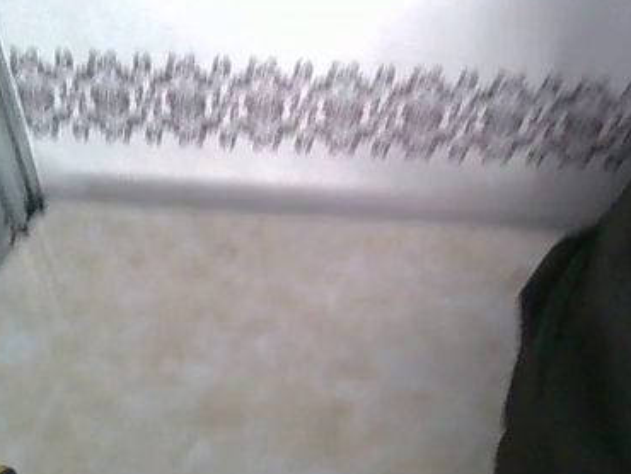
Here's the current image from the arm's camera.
Query: Say which is nearer to the lens: point <364, 130> or point <541, 294>.
Result: point <541, 294>
Query: What's the 3D distance point <464, 38> to point <343, 387>?
Result: 25.4 cm
Query: Camera distance of point <87, 430>?
Result: 36.1 cm
Query: Estimate the camera's range to point <343, 387>.
Result: 38.1 cm
Query: Give me the range from the camera to point <464, 38>.
Result: 46.4 cm
Query: Kindly provide the distance between point <113, 86> and point <541, 294>.
Result: 36.9 cm
Query: Please tell me the depth of point <161, 92> as seen from the camera.
Result: 51.6 cm
Query: For this image, determine the depth of point <113, 86>.
Result: 51.8 cm
